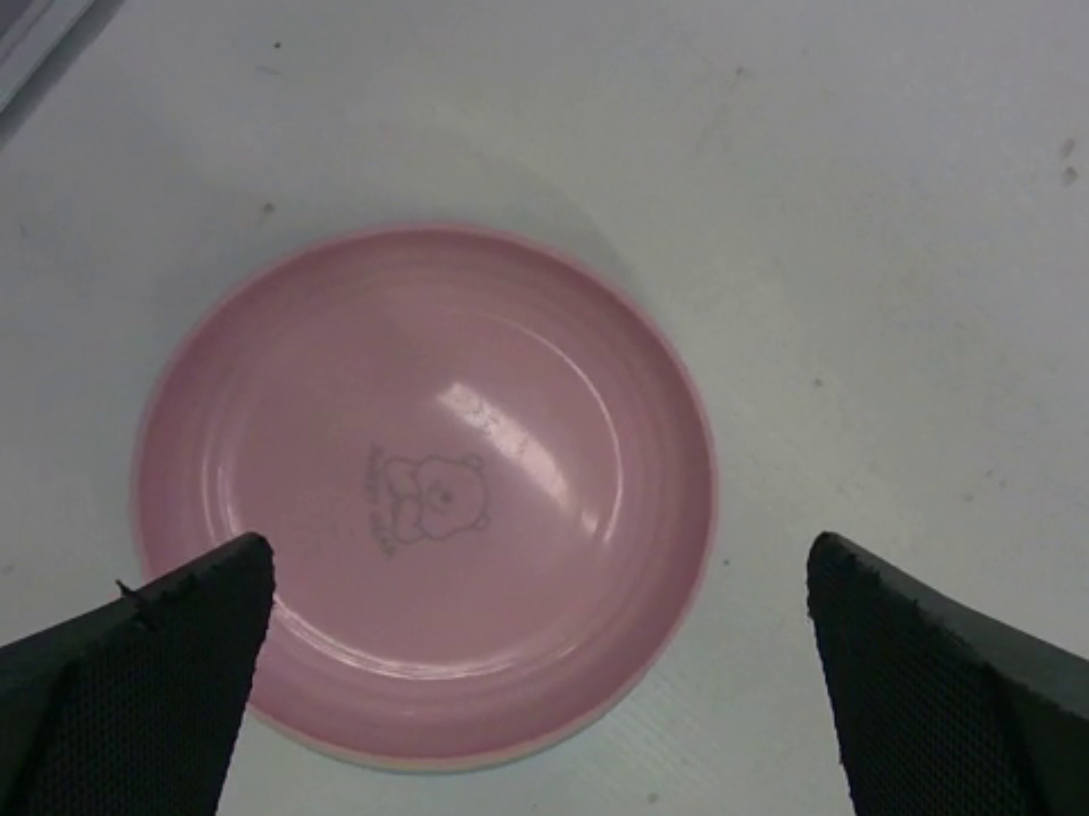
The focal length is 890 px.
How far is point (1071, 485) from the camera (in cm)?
38.2
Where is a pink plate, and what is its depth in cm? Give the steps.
Location: (460, 437)
Opposite edges: (263, 273), (605, 710)
Span in pixels = √((605 − 263)² + (710 − 273)²) = 555 px
Actual span ≈ 20.2 cm
Depth = focal length × actual span / span in pixels = 890 × 20.2 / 555 = 32.4 cm
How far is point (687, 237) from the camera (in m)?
0.35
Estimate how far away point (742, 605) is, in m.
0.37
